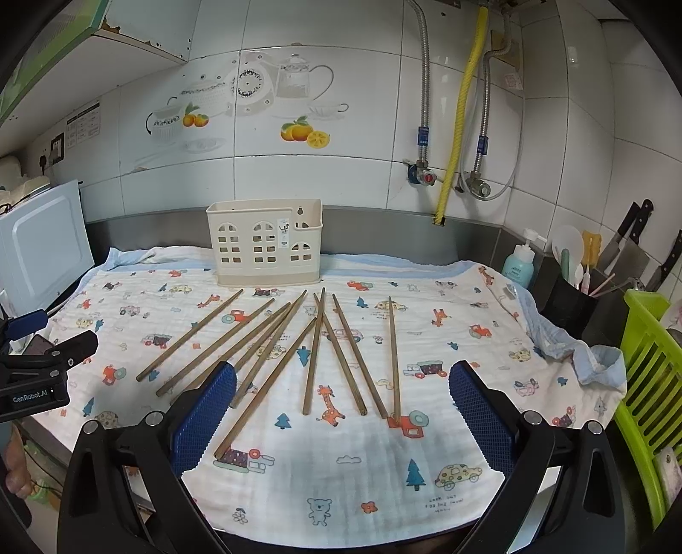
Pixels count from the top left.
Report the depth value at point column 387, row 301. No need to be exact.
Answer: Looks like 44 centimetres.
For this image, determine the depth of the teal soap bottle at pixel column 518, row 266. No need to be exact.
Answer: Estimated at 44 centimetres.
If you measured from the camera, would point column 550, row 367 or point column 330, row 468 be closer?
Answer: It looks like point column 330, row 468 is nearer.
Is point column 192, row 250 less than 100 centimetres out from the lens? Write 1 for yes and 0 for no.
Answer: 1
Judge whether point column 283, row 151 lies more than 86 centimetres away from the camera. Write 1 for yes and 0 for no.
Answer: 0
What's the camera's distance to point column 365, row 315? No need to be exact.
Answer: Looks like 41 centimetres.
